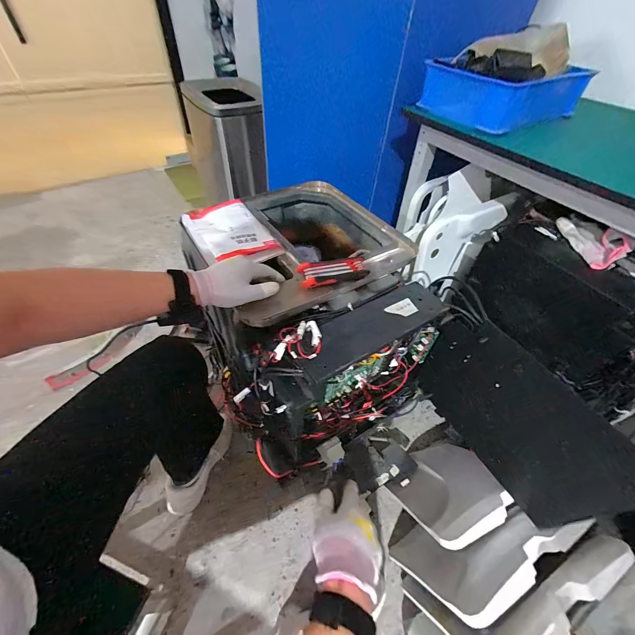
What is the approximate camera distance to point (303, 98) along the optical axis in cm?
97.8

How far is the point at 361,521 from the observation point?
388mm

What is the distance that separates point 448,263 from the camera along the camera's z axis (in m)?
0.924

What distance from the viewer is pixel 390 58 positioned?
833 millimetres

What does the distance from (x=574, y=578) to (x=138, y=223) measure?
204.0 cm

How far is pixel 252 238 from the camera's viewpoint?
59.0cm

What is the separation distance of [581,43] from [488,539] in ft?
4.166

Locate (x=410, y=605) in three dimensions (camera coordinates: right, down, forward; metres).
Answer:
(0.214, 0.660, 0.708)

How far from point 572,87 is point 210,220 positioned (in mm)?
863

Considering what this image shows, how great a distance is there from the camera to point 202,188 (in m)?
2.058

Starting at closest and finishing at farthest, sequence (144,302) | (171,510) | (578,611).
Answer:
(144,302)
(578,611)
(171,510)

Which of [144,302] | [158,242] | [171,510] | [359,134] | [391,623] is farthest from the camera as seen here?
[158,242]

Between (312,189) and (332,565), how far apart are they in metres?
0.757

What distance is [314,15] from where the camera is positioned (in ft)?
2.260

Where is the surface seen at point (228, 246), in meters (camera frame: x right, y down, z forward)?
(-0.164, -0.131, 0.571)

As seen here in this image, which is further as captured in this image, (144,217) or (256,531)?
(144,217)

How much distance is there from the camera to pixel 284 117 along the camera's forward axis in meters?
1.060

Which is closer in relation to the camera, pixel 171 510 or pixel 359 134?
pixel 171 510

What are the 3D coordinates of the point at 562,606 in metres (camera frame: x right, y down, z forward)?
(0.411, 0.486, 0.519)

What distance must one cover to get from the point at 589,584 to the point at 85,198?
7.893ft

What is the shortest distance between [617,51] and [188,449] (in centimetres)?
149.3

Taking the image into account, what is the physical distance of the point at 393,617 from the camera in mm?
705
